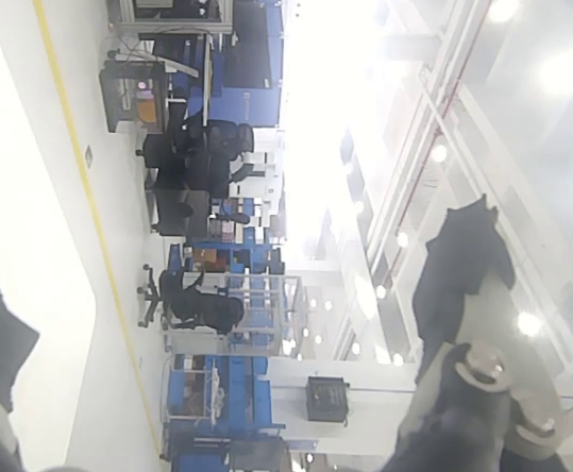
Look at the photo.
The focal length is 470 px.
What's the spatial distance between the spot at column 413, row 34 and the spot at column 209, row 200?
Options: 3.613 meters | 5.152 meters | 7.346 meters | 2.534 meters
5.152 meters
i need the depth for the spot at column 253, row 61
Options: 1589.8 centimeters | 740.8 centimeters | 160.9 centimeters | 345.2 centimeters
345.2 centimeters
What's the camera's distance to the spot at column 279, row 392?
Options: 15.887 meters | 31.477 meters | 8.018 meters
8.018 meters
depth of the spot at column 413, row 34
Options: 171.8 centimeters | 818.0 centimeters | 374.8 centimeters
818.0 centimeters
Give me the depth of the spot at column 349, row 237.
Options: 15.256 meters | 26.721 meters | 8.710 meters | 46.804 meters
8.710 meters
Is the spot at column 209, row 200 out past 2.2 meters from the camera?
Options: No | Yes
Yes
